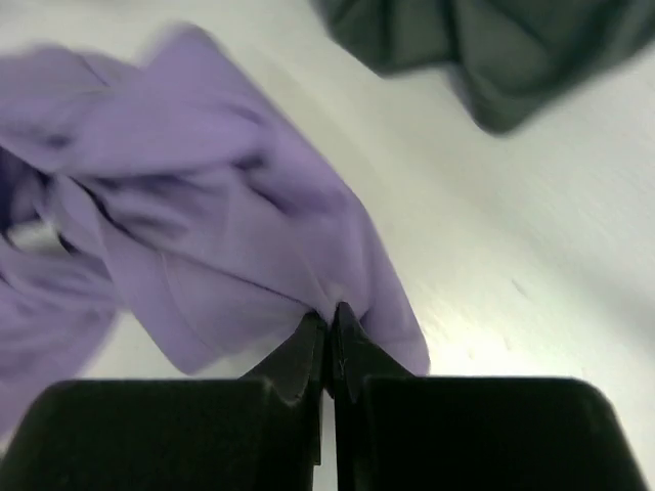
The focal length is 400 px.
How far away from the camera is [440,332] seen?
8.46 inches

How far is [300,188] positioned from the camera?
0.18 meters

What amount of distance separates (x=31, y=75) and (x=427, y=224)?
226 mm

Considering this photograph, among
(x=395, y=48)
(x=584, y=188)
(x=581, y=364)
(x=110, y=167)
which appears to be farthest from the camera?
(x=395, y=48)

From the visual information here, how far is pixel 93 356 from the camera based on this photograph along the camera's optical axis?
23.2 centimetres

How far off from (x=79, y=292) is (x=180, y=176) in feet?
0.30

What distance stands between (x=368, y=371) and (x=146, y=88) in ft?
0.52

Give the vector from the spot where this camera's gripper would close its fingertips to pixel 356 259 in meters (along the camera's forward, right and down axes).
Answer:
(0.028, 0.013, -0.018)

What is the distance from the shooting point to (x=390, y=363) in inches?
3.47

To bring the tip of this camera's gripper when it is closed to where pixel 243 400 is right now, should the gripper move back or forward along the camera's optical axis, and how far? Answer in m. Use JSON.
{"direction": "back", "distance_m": 0.115}

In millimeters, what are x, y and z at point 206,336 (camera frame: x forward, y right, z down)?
(175, -55, 38)

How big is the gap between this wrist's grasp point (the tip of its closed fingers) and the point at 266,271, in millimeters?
34

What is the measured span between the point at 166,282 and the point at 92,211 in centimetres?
5.2

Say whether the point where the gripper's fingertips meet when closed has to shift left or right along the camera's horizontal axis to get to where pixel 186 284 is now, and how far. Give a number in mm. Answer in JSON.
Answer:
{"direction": "left", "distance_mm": 61}

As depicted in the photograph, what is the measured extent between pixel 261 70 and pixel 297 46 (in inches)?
1.15

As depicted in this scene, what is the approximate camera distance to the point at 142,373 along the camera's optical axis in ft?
0.76

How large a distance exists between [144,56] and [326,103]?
143 mm

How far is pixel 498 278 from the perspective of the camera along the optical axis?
217mm

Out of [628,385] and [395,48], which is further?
[395,48]

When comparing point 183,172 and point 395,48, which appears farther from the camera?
point 395,48

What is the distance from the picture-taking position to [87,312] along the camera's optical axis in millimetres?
222

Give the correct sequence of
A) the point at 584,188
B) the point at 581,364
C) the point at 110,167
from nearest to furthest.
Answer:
the point at 110,167, the point at 581,364, the point at 584,188

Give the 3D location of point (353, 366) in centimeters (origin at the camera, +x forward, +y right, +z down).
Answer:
(8.6, 0.5, 2.5)

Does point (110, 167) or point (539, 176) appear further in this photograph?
point (539, 176)

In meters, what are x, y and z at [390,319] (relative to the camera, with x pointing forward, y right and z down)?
(0.186, 0.027, 0.033)

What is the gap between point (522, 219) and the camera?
0.22 m

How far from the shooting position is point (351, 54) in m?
0.26
